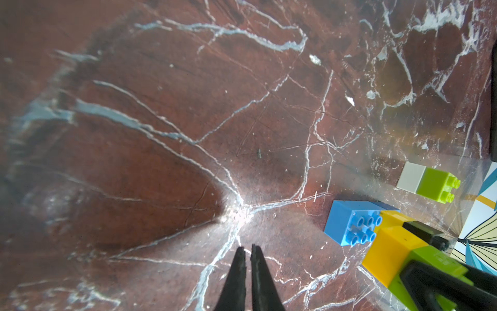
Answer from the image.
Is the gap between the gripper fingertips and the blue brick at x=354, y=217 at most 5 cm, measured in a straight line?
No.
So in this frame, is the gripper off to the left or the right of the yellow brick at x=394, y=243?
Left.
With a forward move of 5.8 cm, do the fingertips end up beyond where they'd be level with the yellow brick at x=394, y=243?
Yes.
